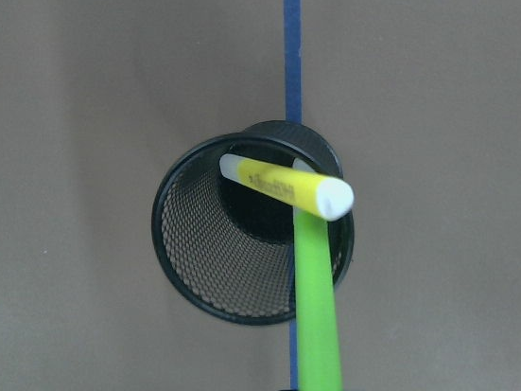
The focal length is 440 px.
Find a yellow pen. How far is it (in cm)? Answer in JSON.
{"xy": [322, 195], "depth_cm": 15.2}
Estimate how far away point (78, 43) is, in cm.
27.6
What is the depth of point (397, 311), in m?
0.297
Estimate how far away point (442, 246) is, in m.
0.283
